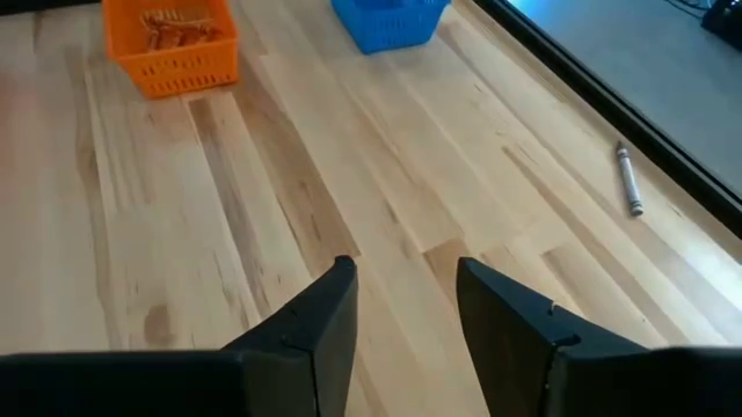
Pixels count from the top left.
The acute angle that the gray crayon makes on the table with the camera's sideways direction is 82 degrees.
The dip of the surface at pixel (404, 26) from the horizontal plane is 83 degrees.
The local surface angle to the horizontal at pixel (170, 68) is 83 degrees.
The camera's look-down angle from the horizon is 57 degrees.
